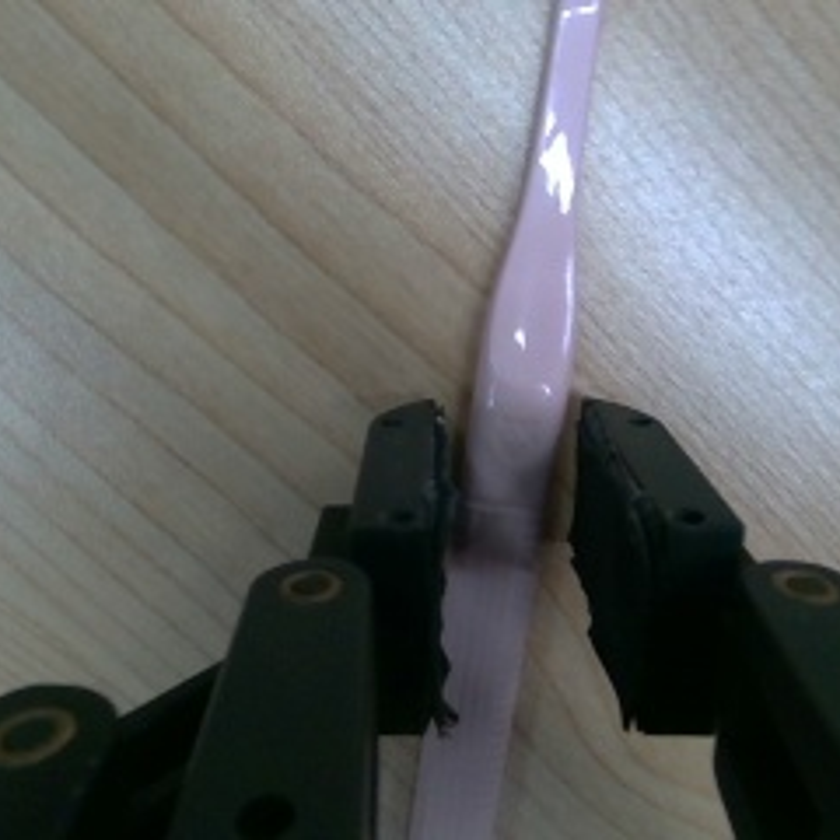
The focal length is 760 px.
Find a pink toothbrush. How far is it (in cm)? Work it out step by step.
Pixel: (526, 330)
Endpoints: (468, 413), (561, 429)
Span in pixels = √((561 − 468)² + (429 − 413)²) = 94 px
True span ≈ 1.2 cm
Distance from the camera = focal length × true span / span in pixels = 760 × 1.2 / 94 = 9.7 cm
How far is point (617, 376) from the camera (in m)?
0.11
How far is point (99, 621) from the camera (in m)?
0.12
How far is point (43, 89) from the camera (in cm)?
10.2
